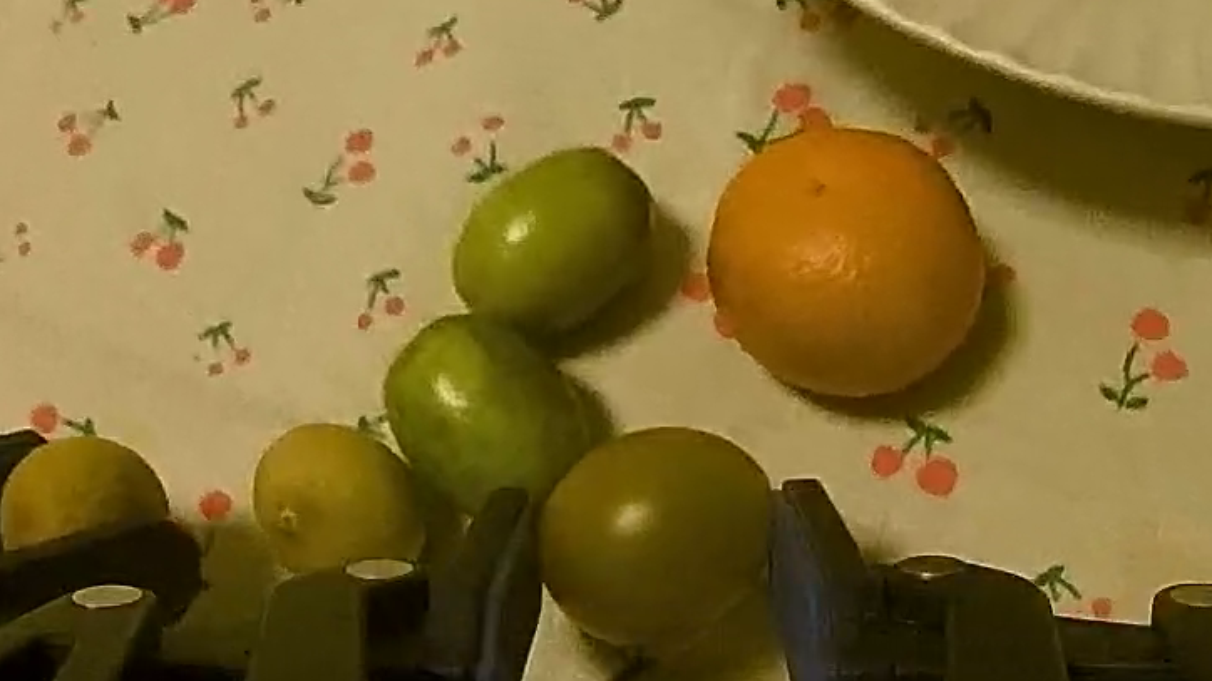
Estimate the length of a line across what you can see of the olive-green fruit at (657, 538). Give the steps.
Actual span ~ 2.8 cm
Endpoints: (638, 430), (681, 664)
Span in the image = sqrt((681 - 638)**2 + (664 - 430)**2) = 238 px
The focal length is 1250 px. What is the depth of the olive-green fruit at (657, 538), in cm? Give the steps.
Distance from the camera = focal length * actual span / span in the image = 1250 * 2.8 / 238 = 14.7 cm
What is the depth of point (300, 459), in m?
0.18
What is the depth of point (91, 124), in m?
0.26
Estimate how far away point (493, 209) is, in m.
0.20
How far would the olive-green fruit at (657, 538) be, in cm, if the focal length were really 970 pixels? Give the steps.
Distance from the camera = focal length * actual span / span in the image = 970 * 2.8 / 238 = 11.4 cm
